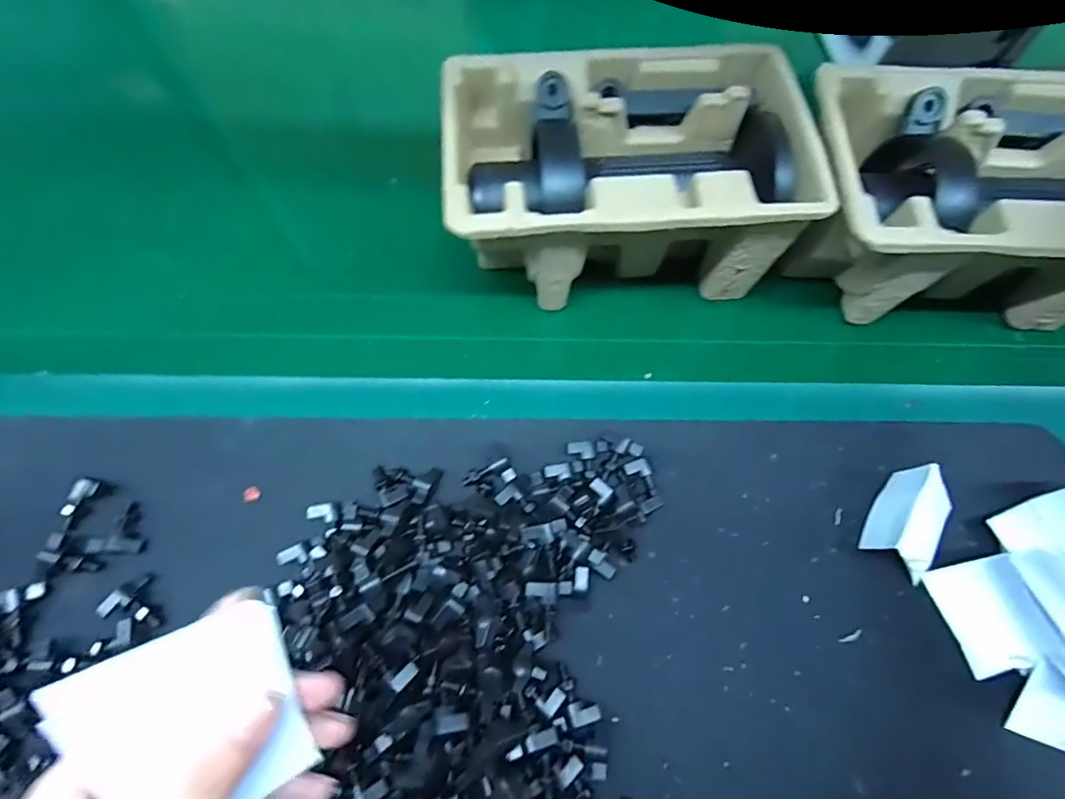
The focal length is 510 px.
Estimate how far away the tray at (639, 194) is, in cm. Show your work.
Endpoints: (440, 189), (831, 169)
Real size ~ 27.4 cm
Apparent size = sqrt((831 - 440)**2 + (189 - 169)**2) = 392 px
Depth = focal length * real size / apparent size = 510 * 27.4 / 392 = 35.6 cm
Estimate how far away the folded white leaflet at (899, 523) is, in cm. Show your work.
Endpoints: (935, 463), (913, 584)
Real size ~ 7.4 cm
Apparent size = sqrt((935 - 913)**2 + (584 - 463)**2) = 123 px
Depth = focal length * real size / apparent size = 510 * 7.4 / 123 = 30.7 cm
